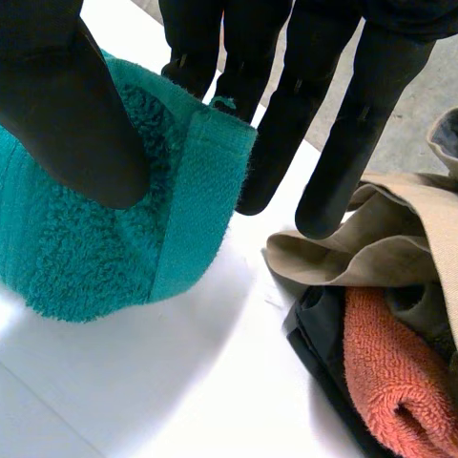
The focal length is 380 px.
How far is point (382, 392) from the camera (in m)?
0.172
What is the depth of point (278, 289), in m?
0.286
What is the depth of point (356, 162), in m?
0.119
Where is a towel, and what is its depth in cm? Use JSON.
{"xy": [397, 377], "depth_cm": 17.4}
